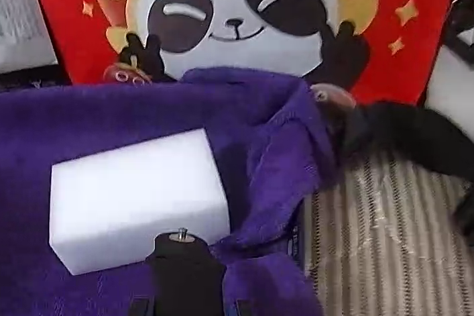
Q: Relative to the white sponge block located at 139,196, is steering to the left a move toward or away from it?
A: toward
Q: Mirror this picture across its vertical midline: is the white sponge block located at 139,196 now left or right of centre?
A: right
